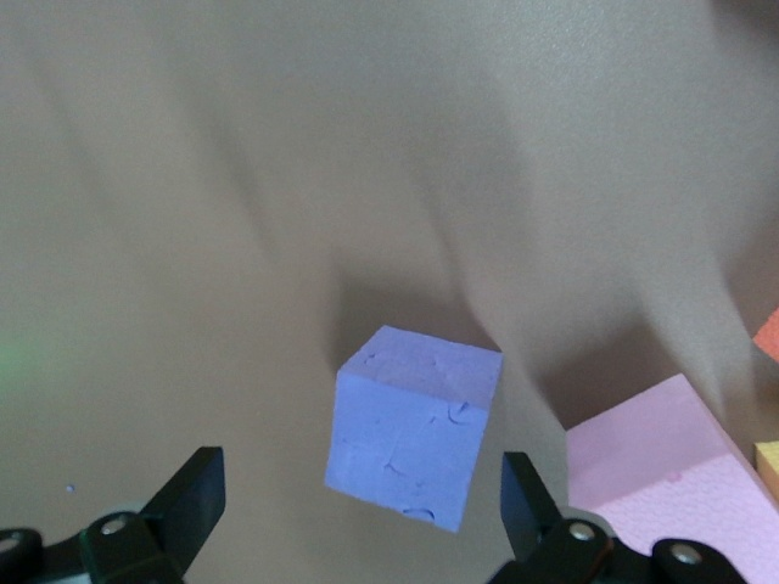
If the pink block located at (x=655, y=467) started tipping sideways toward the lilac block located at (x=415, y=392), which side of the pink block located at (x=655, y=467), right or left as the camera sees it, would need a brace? left
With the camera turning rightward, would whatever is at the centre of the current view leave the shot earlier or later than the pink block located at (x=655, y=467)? earlier
